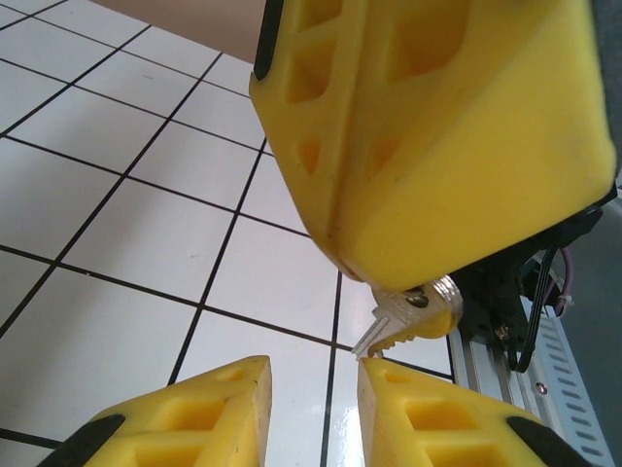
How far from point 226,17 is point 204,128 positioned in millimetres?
251

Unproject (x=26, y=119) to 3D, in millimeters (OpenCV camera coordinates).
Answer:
(-247, -102, 332)

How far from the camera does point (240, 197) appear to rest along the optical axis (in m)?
0.35

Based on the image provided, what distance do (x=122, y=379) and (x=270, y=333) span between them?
0.10 metres

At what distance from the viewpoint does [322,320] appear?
29.3 cm

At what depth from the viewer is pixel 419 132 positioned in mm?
44

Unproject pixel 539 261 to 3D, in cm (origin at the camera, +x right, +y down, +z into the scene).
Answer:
(22.9, 2.5, 37.9)

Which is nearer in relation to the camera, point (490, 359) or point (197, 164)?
point (490, 359)

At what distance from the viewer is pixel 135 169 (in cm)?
33.4

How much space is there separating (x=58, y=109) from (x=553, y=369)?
0.51 m

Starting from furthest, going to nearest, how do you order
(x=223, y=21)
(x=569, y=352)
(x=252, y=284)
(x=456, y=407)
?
(x=223, y=21), (x=569, y=352), (x=252, y=284), (x=456, y=407)

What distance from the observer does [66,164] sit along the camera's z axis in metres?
0.31

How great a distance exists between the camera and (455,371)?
30.1 centimetres

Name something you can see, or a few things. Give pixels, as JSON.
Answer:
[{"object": "key", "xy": [401, 317]}]

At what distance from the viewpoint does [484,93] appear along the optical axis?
0.04m

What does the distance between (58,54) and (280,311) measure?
0.37 m

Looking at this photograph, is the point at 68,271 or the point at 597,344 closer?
the point at 68,271

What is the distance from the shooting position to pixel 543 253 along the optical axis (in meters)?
0.38
